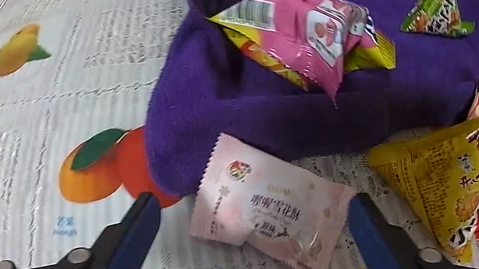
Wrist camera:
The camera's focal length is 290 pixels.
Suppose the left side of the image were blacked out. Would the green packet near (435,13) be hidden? No
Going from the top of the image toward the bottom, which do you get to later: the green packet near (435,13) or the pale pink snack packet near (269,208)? The pale pink snack packet
